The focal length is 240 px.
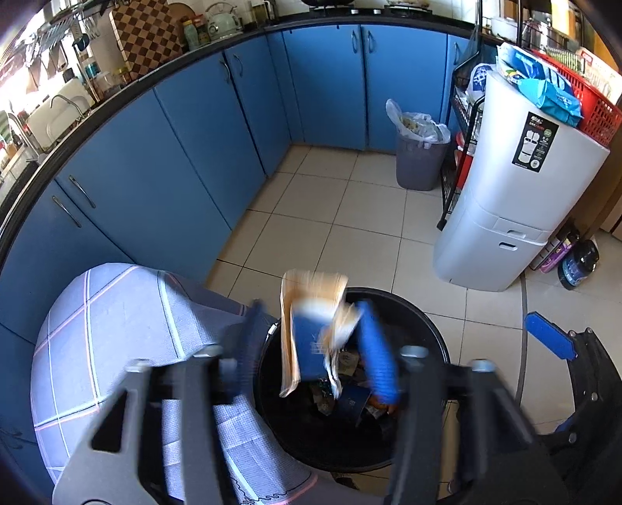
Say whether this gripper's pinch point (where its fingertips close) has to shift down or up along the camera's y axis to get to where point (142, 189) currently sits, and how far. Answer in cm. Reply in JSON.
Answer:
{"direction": "up", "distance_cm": 20.7}

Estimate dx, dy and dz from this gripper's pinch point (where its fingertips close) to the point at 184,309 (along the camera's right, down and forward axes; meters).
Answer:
(-0.126, 0.025, 0.084)

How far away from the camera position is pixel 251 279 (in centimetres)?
91.4

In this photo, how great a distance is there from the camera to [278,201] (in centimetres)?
113.3

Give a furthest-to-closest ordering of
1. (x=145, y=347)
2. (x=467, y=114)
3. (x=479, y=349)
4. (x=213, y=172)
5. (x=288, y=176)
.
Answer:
(x=288, y=176) → (x=213, y=172) → (x=479, y=349) → (x=467, y=114) → (x=145, y=347)

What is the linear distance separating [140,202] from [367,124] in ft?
3.519

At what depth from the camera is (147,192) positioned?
1.852 feet

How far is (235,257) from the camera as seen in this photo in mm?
984

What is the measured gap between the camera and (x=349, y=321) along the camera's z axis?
10.0 cm

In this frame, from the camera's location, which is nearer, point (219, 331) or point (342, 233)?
point (219, 331)

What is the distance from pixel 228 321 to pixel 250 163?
3.066ft

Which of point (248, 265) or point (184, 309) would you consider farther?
point (248, 265)

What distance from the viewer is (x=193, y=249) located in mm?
806

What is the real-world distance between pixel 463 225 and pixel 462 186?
8.31 inches

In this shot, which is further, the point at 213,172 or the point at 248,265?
the point at 248,265

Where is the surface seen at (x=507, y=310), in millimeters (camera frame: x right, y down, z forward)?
(752, 231, 665)

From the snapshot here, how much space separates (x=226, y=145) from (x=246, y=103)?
0.222 meters

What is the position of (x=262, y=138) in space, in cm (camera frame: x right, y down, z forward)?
(-22.5, -53.4, 105.0)

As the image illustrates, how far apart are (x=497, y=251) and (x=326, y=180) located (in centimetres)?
85.3

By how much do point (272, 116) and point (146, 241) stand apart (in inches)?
33.60

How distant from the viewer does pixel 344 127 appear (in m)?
1.144

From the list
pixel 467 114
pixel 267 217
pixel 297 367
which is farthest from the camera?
pixel 267 217

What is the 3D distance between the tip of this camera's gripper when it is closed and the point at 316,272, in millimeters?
764

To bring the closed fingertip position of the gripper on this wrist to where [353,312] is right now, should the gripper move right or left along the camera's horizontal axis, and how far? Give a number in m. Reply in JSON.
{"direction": "right", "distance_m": 0.020}

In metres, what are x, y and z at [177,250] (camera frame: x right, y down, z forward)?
(-0.451, 0.001, 0.734)

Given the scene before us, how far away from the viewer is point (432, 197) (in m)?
1.015

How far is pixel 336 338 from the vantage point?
3.97 inches
